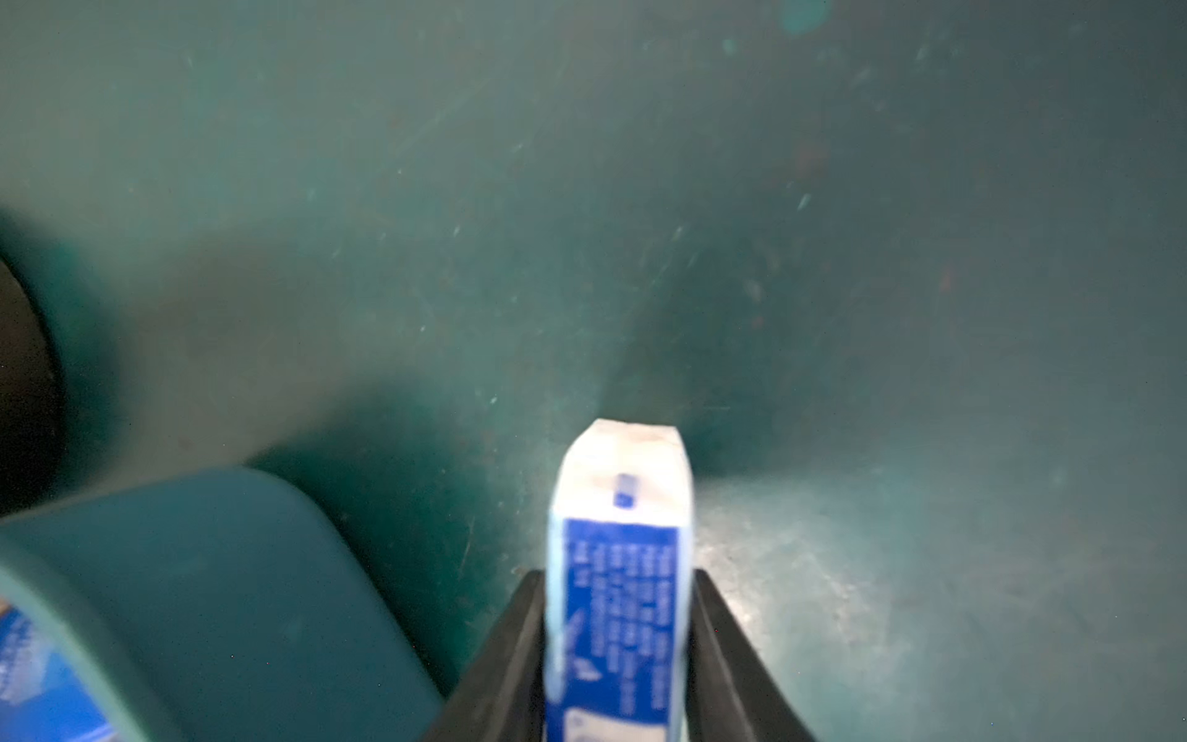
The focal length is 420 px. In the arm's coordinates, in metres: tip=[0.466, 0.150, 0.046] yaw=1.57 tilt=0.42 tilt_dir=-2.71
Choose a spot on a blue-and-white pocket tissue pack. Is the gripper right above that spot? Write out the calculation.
Blue-and-white pocket tissue pack: pixel (619, 508)
Spot straight below the gripper: (599, 604)
Gap right in the picture ≈ 0.006 m
Gap up in the picture ≈ 0.028 m
Picture right, in the arm's axes = (cos(yaw), sin(yaw)) = (cos(1.57), sin(1.57)) = (0.001, 1.000)
Picture up, in the arm's axes = (-sin(yaw), cos(yaw)) = (-1.000, 0.001)
Move = gap right × picture right + gap up × picture up = 0.006 × (0.001, 1.000) + 0.028 × (-1.000, 0.001) = (-0.028, 0.006) m
New position = tip + move = (0.466, 0.150) + (-0.028, 0.006) = (0.438, 0.156) m
Distance to move = √((-0.028)² + 0.006²) = 0.029 m
Lined up (within 0.02 m)? 0.029 ≥ 0.02, so no
